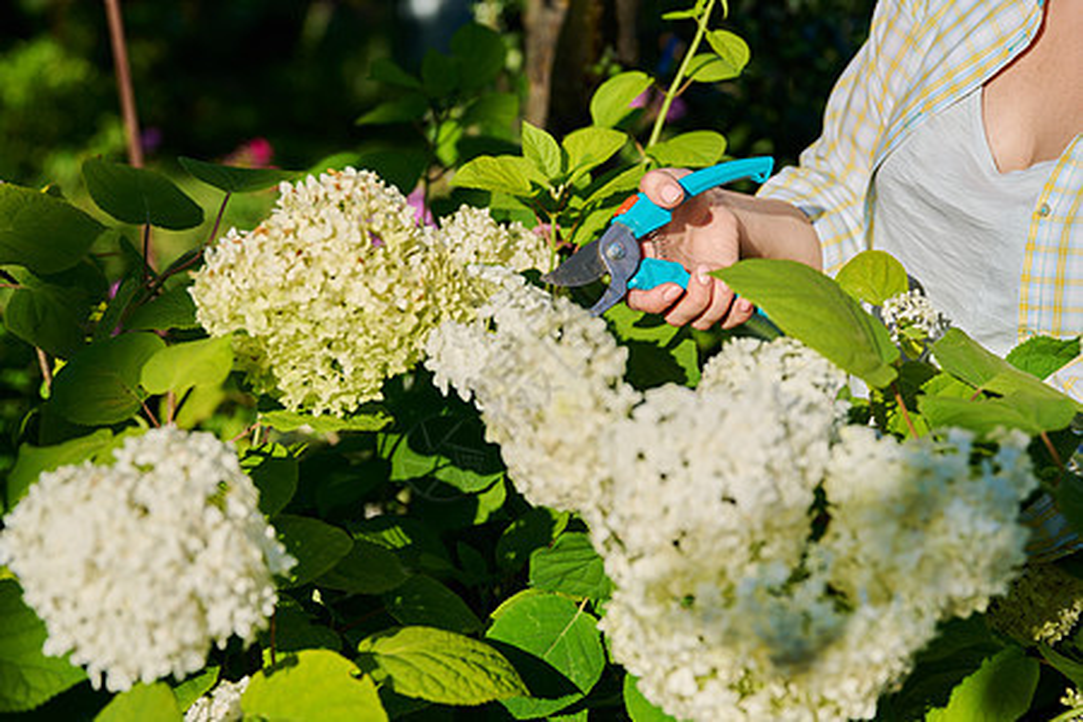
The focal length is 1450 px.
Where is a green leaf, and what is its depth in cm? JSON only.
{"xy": [817, 316], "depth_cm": 93.4}
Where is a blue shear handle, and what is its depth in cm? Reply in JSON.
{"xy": [694, 186], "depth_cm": 122.3}
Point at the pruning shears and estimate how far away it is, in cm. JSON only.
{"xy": [634, 229], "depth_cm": 119.0}
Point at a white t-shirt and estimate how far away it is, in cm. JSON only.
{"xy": [959, 220], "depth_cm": 137.6}
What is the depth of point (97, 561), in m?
0.838
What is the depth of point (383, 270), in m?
1.031
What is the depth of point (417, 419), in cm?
123.5
